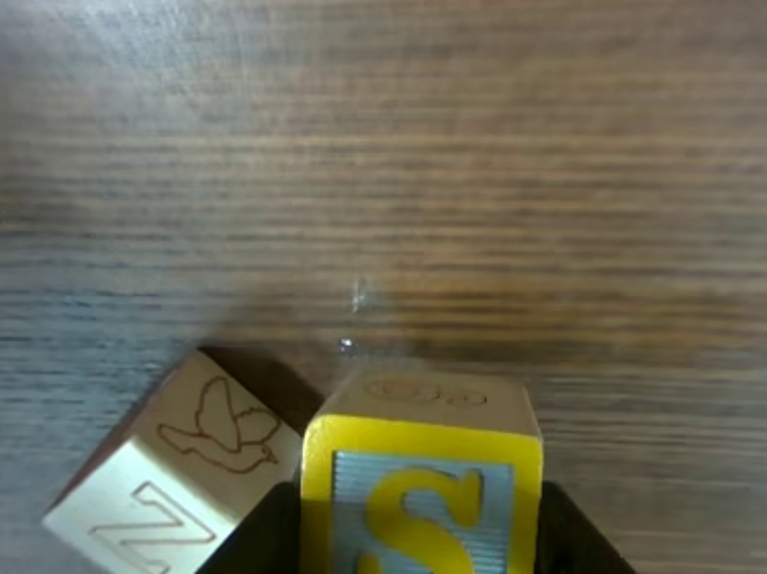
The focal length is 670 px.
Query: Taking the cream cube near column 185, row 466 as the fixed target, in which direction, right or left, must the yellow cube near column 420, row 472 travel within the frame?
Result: left
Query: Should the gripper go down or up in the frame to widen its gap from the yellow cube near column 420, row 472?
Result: down
